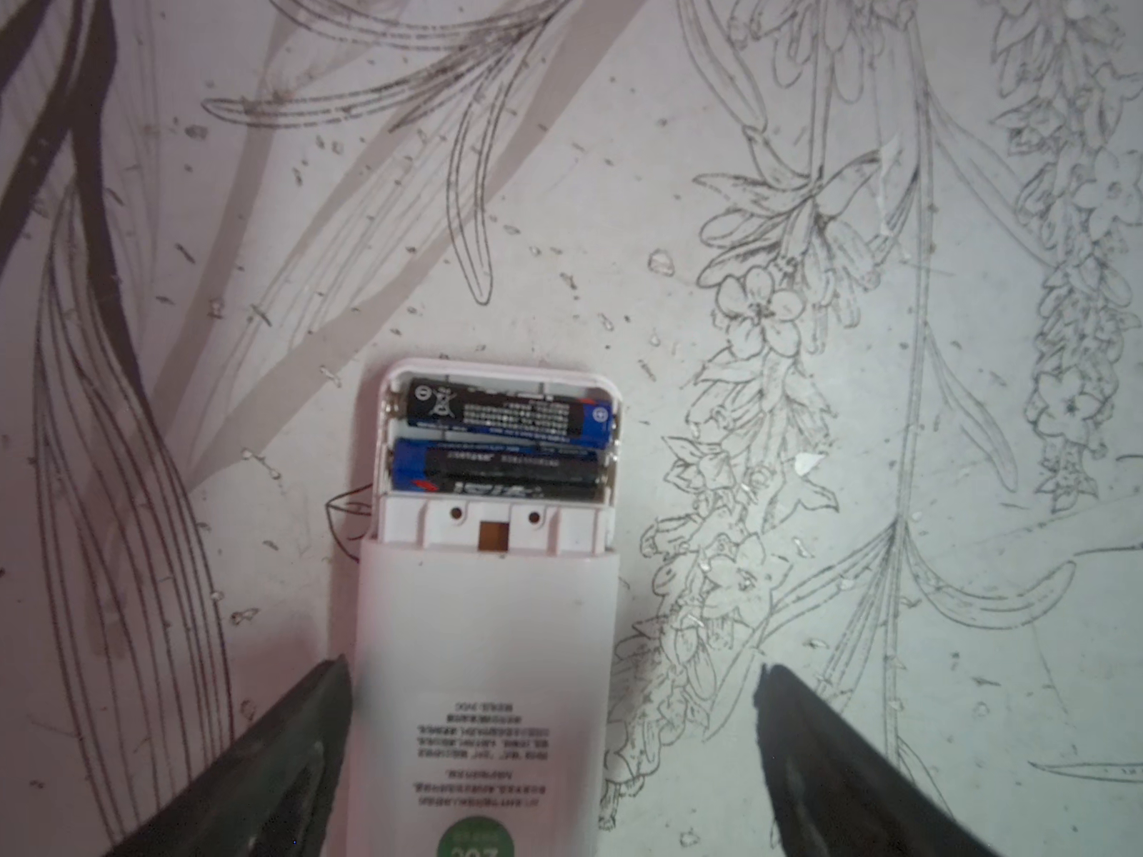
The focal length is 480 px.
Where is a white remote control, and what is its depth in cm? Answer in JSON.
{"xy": [485, 668], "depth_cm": 9.8}
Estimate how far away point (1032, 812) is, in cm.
12.8
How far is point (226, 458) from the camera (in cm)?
10.9
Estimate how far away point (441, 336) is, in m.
0.11
